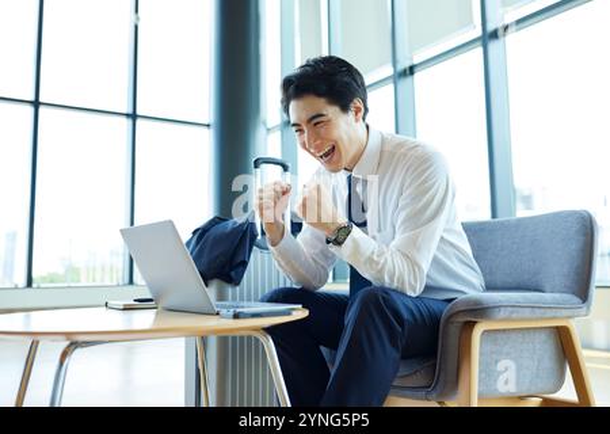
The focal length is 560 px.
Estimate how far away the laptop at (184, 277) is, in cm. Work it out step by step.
Endpoints: (120, 230), (300, 308)
Real size: about 38.5 cm
Size in pixels = sqrt((300 - 120)^2 + (308 - 230)^2) = 196 px
Depth = focal length * real size / size in pixels = 560 * 38.5 / 196 = 110.0 cm
